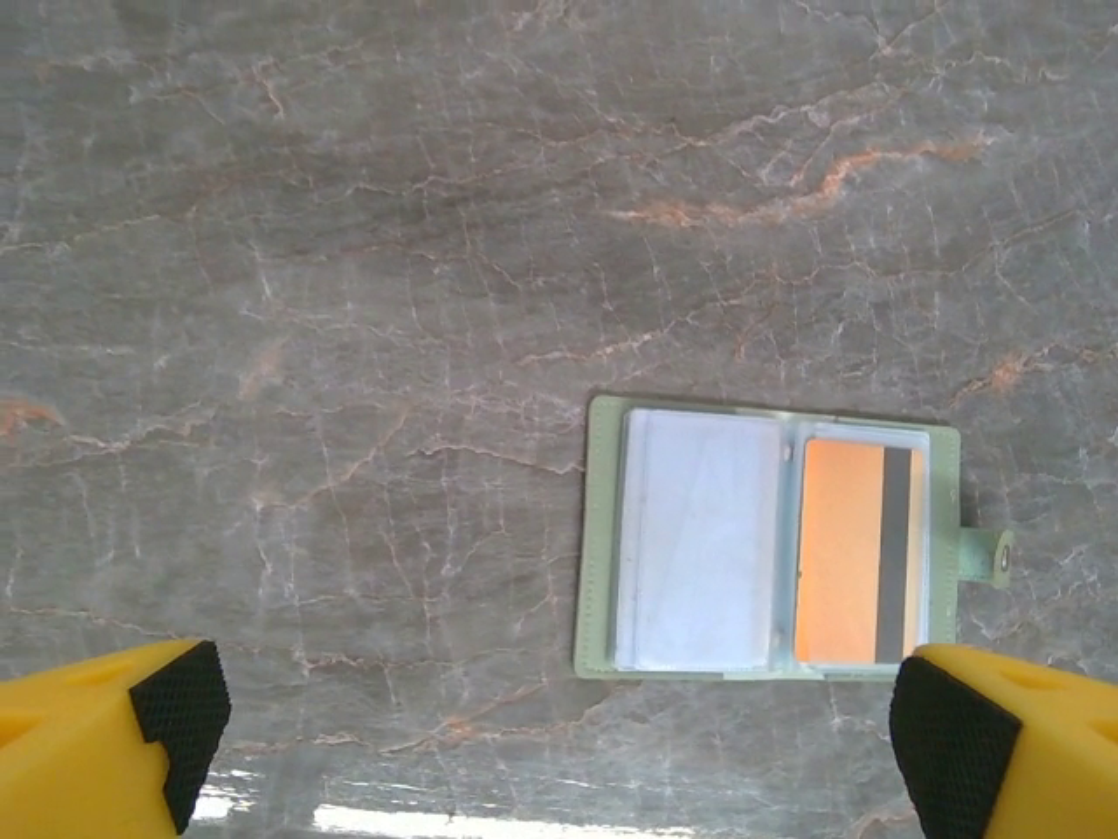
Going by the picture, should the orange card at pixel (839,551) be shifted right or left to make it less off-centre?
left

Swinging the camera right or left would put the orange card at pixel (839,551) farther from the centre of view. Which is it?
left

